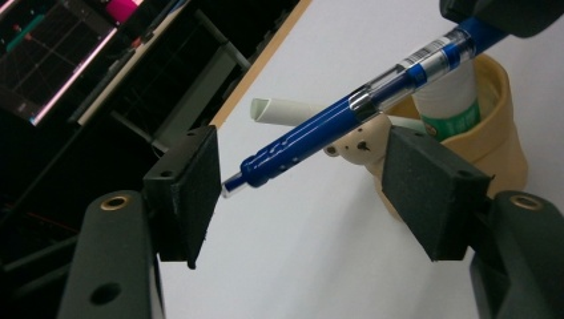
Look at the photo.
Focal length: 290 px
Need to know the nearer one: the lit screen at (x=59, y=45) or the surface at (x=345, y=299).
the surface at (x=345, y=299)
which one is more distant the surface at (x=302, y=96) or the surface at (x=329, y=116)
the surface at (x=302, y=96)
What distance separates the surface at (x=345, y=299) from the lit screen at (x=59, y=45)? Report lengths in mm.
about 1704 mm
